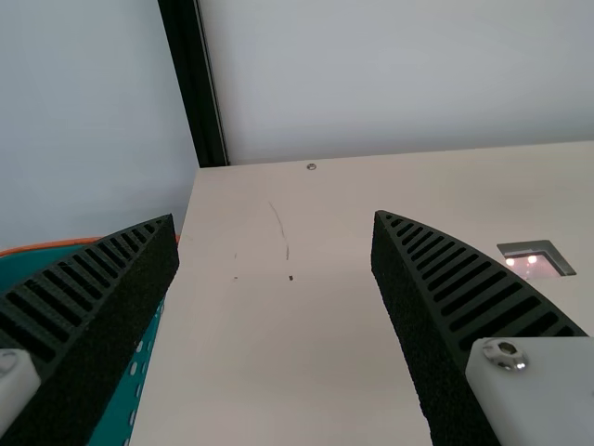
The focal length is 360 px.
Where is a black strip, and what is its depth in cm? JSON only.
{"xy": [182, 20], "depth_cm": 39.9}
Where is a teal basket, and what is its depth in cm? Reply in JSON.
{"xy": [11, 265], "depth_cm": 48.2}
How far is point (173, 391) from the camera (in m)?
0.29
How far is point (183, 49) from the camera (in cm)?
41.3
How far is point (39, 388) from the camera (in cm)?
6.6
